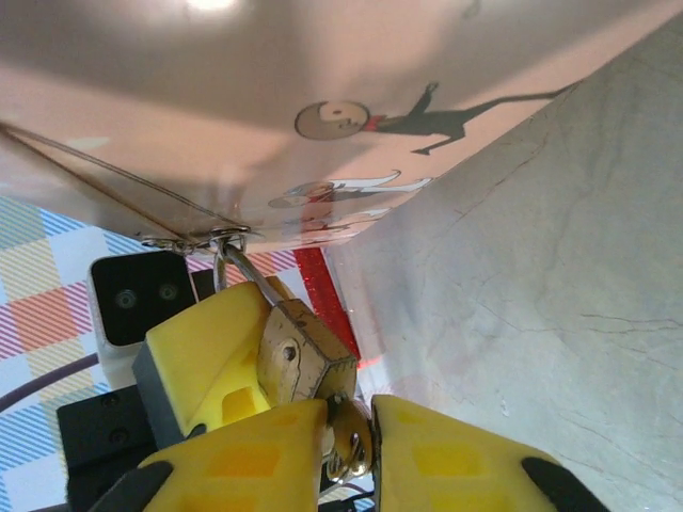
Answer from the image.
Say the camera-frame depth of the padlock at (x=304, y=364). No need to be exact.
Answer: approx. 10 centimetres
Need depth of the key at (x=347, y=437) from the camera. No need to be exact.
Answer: approx. 9 centimetres
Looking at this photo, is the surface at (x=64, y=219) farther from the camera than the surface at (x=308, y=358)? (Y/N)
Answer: Y
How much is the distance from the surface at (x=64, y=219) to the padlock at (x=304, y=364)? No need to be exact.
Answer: approx. 77 centimetres
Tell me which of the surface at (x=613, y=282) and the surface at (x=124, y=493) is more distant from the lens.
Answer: the surface at (x=613, y=282)
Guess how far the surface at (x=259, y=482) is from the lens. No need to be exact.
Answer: approx. 6 centimetres
